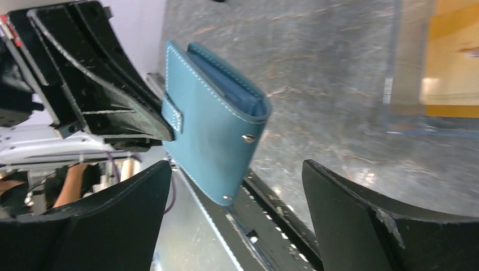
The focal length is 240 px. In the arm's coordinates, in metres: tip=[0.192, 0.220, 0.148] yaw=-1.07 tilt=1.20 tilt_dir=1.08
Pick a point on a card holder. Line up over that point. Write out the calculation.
Card holder: pixel (214, 141)
Where the gripper would land: (253, 163)
Gap right in the image ~ -0.017 m
Gap up in the image ~ 0.014 m
Image right, in the arm's axes = (cos(yaw), sin(yaw)) = (cos(-1.07), sin(-1.07)) = (0.480, -0.877)
Image up, in the arm's axes = (-sin(yaw), cos(yaw)) = (0.877, 0.480)
Move = gap right * image right + gap up * image up = -0.017 * (0.480, -0.877) + 0.014 * (0.877, 0.480) = (0.004, 0.022) m
Goal = tip + move = (0.192, 0.220) + (0.004, 0.022) = (0.196, 0.242) m
Length of the move = sqrt(0.004**2 + 0.022**2) = 0.022 m
Lined up before moving (within 0.02 m)? 0.022 >= 0.02, so no
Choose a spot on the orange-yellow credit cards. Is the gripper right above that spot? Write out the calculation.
Orange-yellow credit cards: pixel (452, 73)
Where the gripper would land: (253, 163)
Gap right in the image ~ 0.075 m
Gap up in the image ~ 0.058 m
Image right, in the arm's axes = (cos(yaw), sin(yaw)) = (cos(-1.07), sin(-1.07)) = (0.480, -0.877)
Image up, in the arm's axes = (-sin(yaw), cos(yaw)) = (0.877, 0.480)
Move = gap right * image right + gap up * image up = 0.075 * (0.480, -0.877) + 0.058 * (0.877, 0.480) = (0.087, -0.038) m
Goal = tip + move = (0.192, 0.220) + (0.087, -0.038) = (0.279, 0.182) m
Length of the move = sqrt(0.087**2 + (-0.038)**2) = 0.095 m
Lined up (within 0.02 m)? 0.095 >= 0.02, so no
